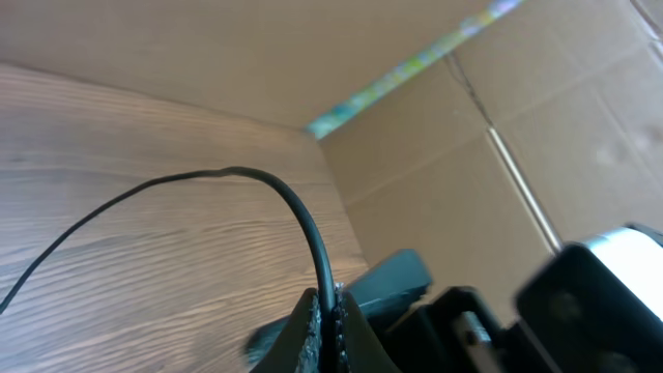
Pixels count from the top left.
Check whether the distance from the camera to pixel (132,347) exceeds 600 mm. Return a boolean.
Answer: false
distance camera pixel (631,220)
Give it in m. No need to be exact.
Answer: 0.62 m
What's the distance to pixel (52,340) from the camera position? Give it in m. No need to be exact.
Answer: 0.36 m
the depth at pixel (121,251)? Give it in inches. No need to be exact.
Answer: 18 in
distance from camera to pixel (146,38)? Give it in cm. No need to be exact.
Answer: 49 cm
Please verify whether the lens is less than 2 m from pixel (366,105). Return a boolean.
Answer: true
